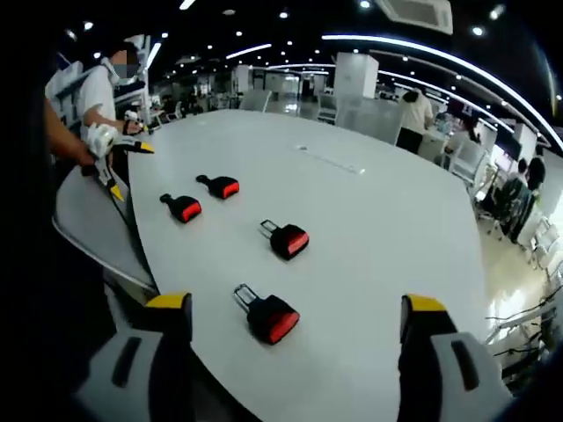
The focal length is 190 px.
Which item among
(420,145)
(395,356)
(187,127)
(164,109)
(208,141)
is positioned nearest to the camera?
(395,356)

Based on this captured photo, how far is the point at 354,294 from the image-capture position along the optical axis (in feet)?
0.784

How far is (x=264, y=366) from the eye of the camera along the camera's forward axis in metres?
0.159

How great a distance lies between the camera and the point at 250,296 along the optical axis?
23.0 cm

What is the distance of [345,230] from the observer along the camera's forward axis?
1.119 feet

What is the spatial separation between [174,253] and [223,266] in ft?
0.318

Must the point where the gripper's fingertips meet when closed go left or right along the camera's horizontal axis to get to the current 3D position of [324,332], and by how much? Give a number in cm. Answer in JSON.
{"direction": "right", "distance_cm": 4.1}

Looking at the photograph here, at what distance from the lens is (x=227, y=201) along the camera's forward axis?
0.396m

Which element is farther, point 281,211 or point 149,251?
point 281,211

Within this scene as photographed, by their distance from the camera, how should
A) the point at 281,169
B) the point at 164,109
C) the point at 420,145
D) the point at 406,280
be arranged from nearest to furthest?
the point at 406,280
the point at 281,169
the point at 420,145
the point at 164,109

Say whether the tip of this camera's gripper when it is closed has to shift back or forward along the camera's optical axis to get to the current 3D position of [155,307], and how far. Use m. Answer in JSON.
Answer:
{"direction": "back", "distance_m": 0.057}

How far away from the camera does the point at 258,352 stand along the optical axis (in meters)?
0.171

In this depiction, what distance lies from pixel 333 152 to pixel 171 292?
2.225 ft

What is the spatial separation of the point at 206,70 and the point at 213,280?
7.277m

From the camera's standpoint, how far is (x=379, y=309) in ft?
0.712

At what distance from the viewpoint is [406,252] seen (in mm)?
299

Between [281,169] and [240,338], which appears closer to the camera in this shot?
[240,338]

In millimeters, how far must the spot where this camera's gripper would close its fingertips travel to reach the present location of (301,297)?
120

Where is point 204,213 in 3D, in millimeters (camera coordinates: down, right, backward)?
(-5, -174, -361)

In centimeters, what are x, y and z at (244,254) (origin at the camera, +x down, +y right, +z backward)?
(6.2, -6.9, -28.7)

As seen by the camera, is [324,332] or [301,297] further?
[301,297]

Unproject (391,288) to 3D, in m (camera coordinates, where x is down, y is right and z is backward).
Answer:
(0.114, 0.160, -0.242)

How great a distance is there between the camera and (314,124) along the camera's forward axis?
110.4cm

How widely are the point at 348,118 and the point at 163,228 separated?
120.5 cm

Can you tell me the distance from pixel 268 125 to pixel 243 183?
0.717m

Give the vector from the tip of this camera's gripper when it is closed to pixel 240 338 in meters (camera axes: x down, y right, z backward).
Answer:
(0.086, -0.061, -0.058)

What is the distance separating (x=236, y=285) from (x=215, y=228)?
13.1 cm
